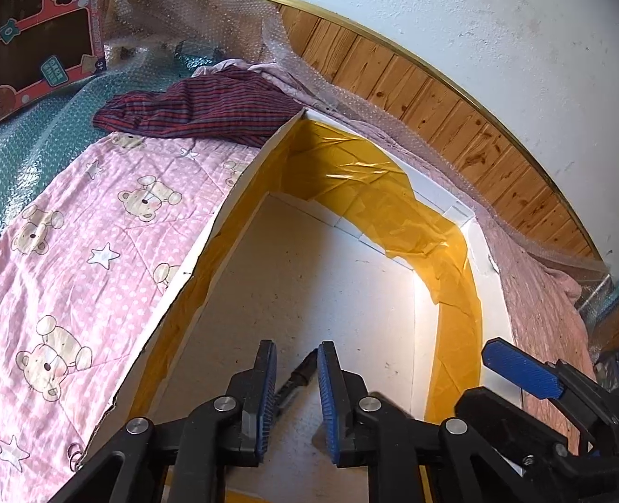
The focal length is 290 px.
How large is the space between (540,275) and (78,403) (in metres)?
1.08

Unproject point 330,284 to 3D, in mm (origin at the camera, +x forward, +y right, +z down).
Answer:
(295, 22, 34)

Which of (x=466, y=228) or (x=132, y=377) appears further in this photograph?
(x=466, y=228)

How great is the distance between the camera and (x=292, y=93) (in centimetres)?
58.5

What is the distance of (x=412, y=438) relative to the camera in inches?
2.43

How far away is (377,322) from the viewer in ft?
0.95

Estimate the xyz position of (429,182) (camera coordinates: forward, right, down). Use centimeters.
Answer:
(28.3, 12.9, -7.6)

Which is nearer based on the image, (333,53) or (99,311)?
(99,311)

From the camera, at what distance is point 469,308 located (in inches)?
9.32

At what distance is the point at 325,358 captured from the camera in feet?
0.34

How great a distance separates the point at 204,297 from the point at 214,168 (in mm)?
189

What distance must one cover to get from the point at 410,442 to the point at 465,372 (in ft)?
0.62

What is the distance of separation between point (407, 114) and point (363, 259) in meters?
0.47

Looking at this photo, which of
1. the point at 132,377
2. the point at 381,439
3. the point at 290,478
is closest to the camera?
the point at 381,439

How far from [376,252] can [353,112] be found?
404 mm

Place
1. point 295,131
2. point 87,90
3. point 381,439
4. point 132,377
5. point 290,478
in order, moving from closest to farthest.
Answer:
point 381,439
point 132,377
point 290,478
point 295,131
point 87,90

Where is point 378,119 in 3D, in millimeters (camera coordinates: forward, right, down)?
(608, 163, -310)

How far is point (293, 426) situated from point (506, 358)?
160 millimetres

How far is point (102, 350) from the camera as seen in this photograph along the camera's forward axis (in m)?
0.16

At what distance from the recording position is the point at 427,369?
26.0 centimetres

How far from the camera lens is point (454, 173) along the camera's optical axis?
0.67 m

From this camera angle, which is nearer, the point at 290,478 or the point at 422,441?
the point at 422,441

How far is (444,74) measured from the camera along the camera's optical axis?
1.700 feet
